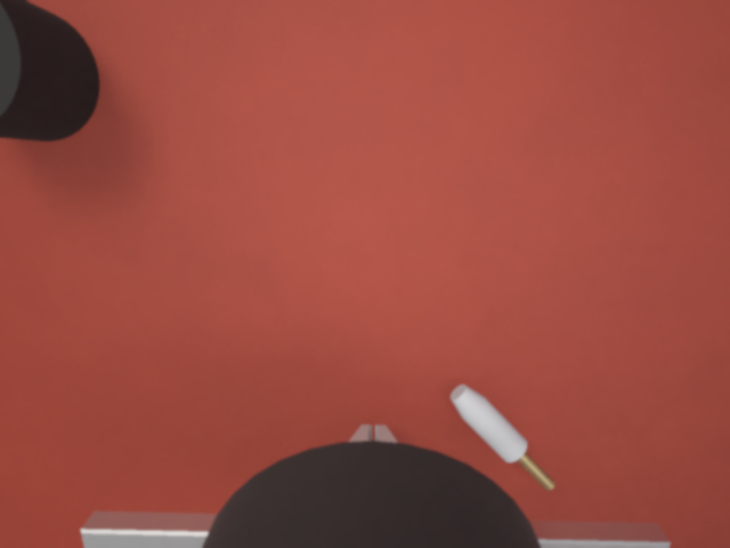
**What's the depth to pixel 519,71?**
Estimated at 12.6 centimeters.

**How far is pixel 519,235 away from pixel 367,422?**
Looks like 7.6 centimeters.

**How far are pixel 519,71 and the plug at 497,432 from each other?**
Looks like 10.4 centimeters.

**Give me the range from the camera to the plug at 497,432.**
14.0 centimeters.

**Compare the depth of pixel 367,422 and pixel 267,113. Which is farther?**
Pixel 367,422, it's more distant.

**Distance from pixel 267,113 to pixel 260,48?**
About 1.7 centimeters, straight-line.

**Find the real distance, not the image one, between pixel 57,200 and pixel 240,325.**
About 6.5 centimeters.

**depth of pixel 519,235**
Roughly 13.6 centimeters.

